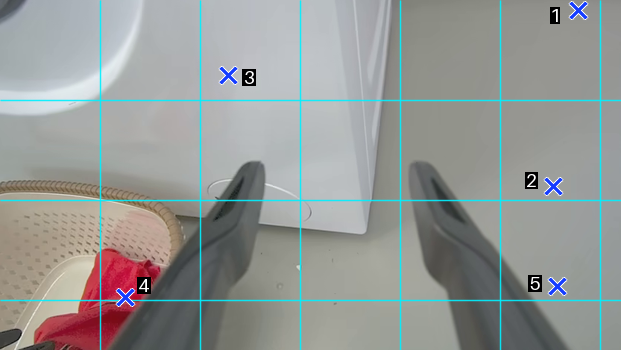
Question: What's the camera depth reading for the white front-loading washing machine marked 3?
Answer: 23.9 cm

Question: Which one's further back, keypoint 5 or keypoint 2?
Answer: Keypoint 2

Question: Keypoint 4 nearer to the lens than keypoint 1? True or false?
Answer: True

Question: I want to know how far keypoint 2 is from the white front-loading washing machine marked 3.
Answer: 42.7 cm

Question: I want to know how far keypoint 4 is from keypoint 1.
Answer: 82.9 cm

